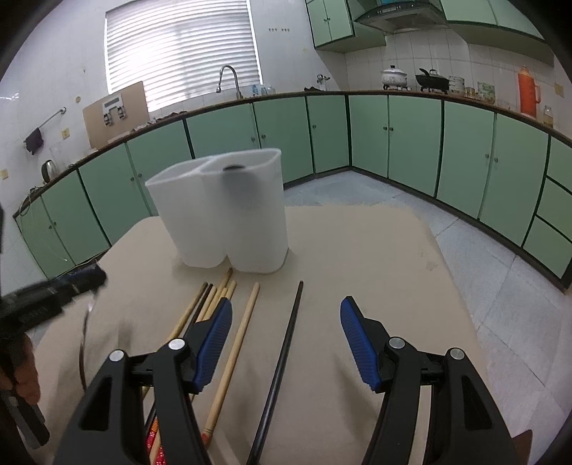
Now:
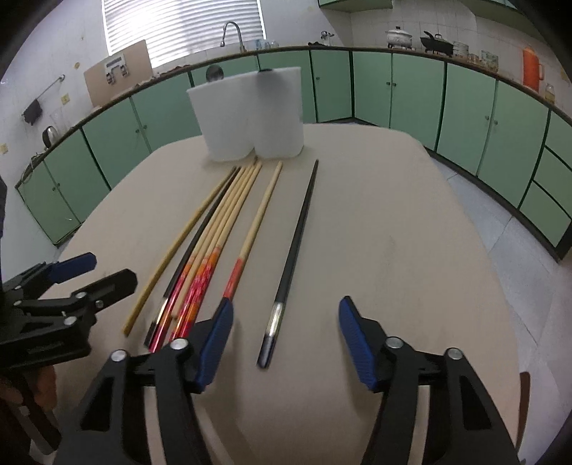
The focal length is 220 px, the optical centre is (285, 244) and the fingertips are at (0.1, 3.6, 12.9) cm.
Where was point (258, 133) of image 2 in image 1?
[229, 243]
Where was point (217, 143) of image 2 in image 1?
[186, 246]
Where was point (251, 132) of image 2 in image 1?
[221, 238]
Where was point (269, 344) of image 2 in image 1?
out of view
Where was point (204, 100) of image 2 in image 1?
[162, 197]
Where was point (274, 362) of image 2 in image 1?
out of view
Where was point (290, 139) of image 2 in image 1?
[268, 251]
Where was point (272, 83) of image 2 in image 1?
[241, 183]
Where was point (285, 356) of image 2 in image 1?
out of view
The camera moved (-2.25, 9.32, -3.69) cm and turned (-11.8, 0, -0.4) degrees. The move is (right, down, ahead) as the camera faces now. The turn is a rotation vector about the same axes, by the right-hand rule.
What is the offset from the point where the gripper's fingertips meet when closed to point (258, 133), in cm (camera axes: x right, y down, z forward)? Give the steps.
Match in image 1: (229, 243)
Lens distortion: too large to triangulate
Depth by eye ≈ 25.1 cm
Right of the camera ≈ -3.5 cm
Down from the camera ≈ -14.0 cm
Offset = (right, down, depth) − fingertips = (-3.5, -14.0, 25.1) − (0.1, 3.6, 12.9) = (-3.6, -17.6, 12.2) cm
Would closing now pinch that exact spot? no
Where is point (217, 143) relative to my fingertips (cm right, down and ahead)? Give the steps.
Match in image 1: (186, 246)
Lens distortion: too large to triangulate
Depth by eye ≈ 27.4 cm
Right of the camera ≈ -9.5 cm
Down from the camera ≈ -14.0 cm
Offset = (right, down, depth) − fingertips = (-9.5, -14.0, 27.4) − (0.1, 3.6, 12.9) = (-9.6, -17.6, 14.5) cm
Would closing now pinch that exact spot? no
